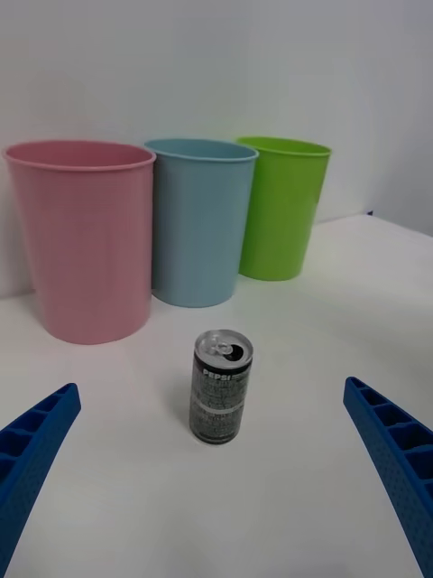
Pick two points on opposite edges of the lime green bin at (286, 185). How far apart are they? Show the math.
Physical size ≈ 26.3 cm
Edge pixels: (284, 139), (284, 279)
Apparent size = 279 - 139 = 140 px
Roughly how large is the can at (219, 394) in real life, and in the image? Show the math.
Physical size ≈ 11.1 cm
Edge pixels: (215, 444), (225, 329)
Apparent size = √((225 - 215)² + (444 - 329)²) = 115 px
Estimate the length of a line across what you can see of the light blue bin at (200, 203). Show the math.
Physical size ≈ 26.5 cm
Edge pixels: (202, 140), (202, 306)
Apparent size = 306 - 140 = 166 px
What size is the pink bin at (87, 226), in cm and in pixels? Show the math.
Physical size ≈ 26.3 cm
Edge pixels: (79, 141), (79, 342)
Apparent size = 342 - 141 = 201 px
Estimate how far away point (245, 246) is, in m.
0.61
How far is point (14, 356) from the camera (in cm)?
42.8
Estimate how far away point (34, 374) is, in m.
0.41
